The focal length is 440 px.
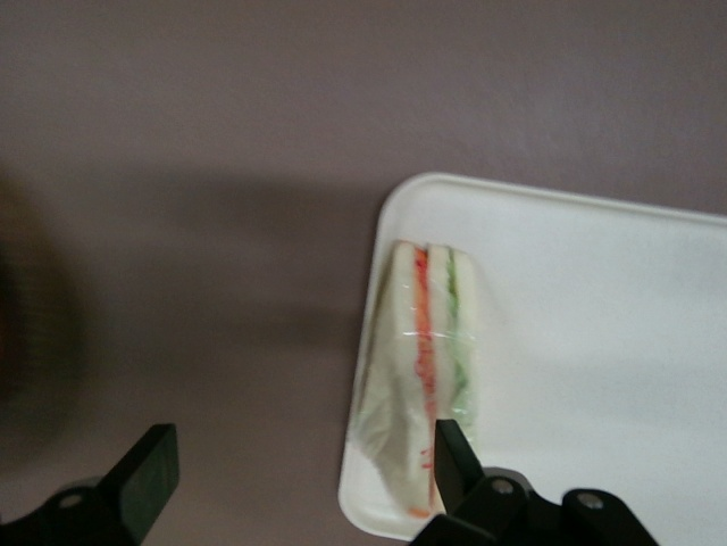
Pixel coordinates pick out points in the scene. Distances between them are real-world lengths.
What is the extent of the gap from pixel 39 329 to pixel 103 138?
0.152 meters

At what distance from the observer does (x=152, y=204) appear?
0.292m

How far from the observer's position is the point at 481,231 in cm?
27.6

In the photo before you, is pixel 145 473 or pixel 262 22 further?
pixel 262 22

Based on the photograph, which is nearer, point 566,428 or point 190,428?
point 566,428

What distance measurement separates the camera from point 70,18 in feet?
0.878

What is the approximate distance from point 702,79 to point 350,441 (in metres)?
0.313

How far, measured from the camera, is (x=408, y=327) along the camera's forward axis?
10.52 inches

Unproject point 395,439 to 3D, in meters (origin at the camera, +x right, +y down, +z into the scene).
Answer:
(0.018, 0.099, 0.271)

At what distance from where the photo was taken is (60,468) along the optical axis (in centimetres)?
35.3

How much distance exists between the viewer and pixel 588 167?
26.2cm

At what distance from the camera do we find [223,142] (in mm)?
278

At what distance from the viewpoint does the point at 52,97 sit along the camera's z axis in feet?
0.920

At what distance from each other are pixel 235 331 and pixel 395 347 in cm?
11.7

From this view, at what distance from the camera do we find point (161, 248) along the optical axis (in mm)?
299

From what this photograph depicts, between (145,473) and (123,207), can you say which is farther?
(123,207)

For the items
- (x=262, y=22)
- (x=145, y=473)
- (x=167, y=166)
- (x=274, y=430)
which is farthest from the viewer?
(x=274, y=430)

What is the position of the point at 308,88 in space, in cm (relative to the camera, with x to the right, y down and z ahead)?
(-3.5, -11.5, 26.5)

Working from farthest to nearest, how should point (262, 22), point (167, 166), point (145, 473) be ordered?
point (167, 166) > point (262, 22) > point (145, 473)

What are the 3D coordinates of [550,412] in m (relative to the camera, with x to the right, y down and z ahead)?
(0.126, 0.092, 0.302)

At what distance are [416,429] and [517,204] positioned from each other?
0.149 metres

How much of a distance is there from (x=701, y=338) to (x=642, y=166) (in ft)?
0.388

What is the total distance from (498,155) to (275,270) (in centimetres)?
15.9
